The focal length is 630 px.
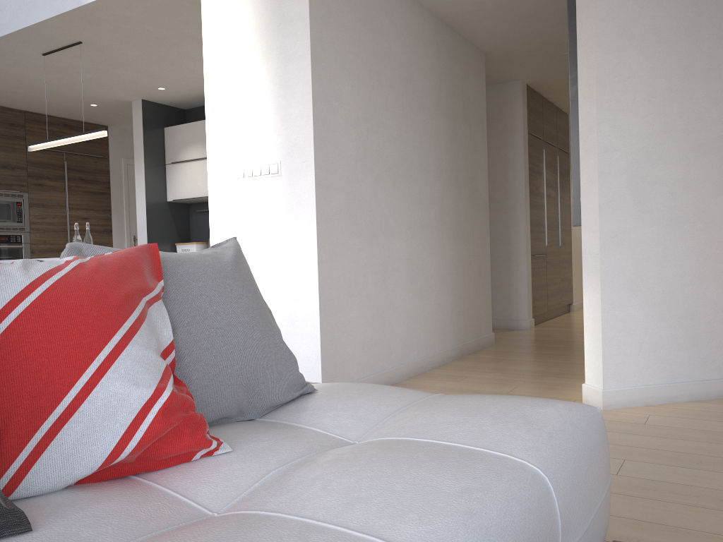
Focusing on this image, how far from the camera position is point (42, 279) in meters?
1.08

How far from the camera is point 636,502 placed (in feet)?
6.35

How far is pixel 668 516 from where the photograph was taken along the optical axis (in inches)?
71.9

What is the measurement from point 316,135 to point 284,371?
6.37 ft

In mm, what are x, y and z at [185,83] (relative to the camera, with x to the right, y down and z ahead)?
(-1686, -1794, 5994)

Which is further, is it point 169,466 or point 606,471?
point 606,471

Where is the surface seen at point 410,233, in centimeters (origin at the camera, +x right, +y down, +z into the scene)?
(32, -25, 410)

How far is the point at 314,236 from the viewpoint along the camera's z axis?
3.21 metres

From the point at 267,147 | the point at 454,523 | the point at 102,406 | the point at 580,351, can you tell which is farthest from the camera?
the point at 580,351

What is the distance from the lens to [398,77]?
3991 mm

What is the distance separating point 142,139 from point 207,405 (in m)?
5.81

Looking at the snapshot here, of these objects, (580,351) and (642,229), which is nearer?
(642,229)

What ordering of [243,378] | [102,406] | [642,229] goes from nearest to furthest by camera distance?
[102,406]
[243,378]
[642,229]

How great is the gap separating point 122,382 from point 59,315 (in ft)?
0.50

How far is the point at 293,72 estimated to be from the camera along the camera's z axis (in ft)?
10.6

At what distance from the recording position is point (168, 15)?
4337 millimetres

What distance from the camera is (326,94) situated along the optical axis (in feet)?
10.8

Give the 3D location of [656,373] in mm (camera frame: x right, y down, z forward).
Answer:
(1481, 516, 3147)

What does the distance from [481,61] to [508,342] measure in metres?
2.41

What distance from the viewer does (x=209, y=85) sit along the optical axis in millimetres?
3551

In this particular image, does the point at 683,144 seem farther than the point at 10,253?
No

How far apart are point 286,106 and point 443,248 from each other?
68.8 inches

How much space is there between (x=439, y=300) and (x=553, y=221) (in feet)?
10.8
